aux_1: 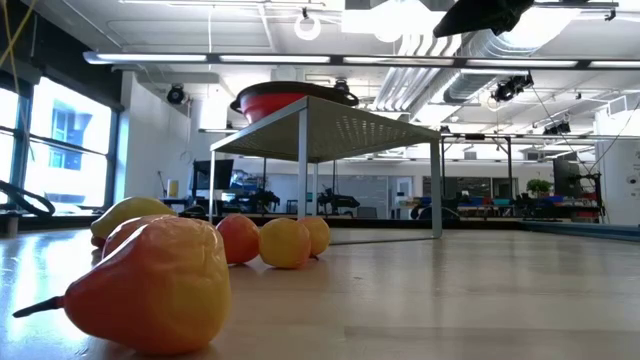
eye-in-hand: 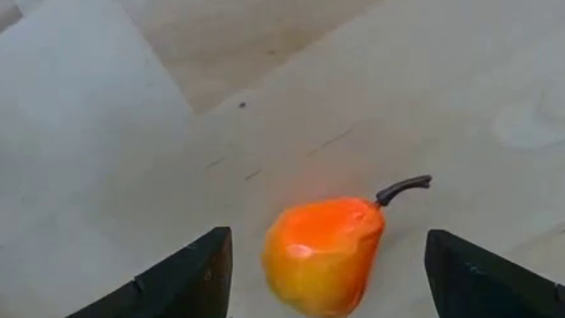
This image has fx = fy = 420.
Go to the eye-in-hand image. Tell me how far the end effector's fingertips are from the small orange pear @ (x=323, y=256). 0.3 inches
